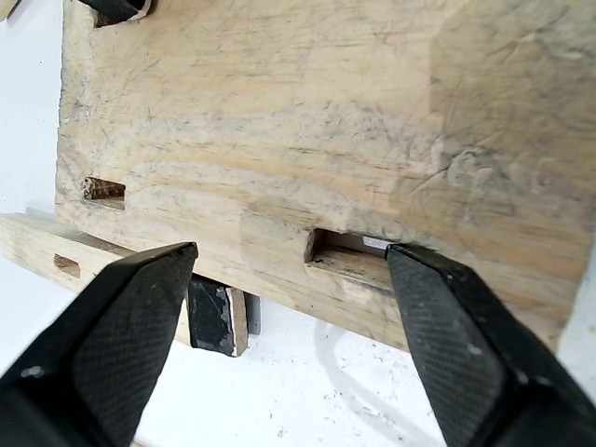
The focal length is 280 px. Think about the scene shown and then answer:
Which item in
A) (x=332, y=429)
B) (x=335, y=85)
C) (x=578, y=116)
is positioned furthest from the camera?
(x=332, y=429)

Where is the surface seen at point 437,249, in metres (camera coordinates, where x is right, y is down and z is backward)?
(0.043, 0.003, -0.087)

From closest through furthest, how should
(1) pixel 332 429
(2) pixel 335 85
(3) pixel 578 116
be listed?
(3) pixel 578 116, (2) pixel 335 85, (1) pixel 332 429

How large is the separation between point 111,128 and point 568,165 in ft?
0.624

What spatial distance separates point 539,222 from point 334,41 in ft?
0.284

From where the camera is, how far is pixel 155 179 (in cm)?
13.8

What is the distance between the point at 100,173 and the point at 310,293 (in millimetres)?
137

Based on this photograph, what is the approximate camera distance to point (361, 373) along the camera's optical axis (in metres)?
0.130

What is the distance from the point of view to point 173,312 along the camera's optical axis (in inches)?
3.36

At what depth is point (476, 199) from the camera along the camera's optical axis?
83mm

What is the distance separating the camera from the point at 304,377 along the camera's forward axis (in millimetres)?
141

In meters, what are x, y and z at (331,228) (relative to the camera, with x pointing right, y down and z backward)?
(0.012, -0.004, -0.101)

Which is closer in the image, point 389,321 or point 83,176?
point 389,321

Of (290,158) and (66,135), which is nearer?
(290,158)

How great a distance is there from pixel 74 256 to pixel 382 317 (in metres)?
0.178

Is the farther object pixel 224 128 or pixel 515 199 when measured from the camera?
pixel 224 128

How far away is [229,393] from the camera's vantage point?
6.34 inches

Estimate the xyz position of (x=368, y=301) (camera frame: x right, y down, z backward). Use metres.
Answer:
(0.024, 0.022, -0.098)

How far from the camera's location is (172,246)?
90mm

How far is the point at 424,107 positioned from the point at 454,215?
1.36 inches

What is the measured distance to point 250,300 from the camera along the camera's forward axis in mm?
150

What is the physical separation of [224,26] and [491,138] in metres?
0.113

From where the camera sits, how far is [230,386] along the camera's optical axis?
0.160 m
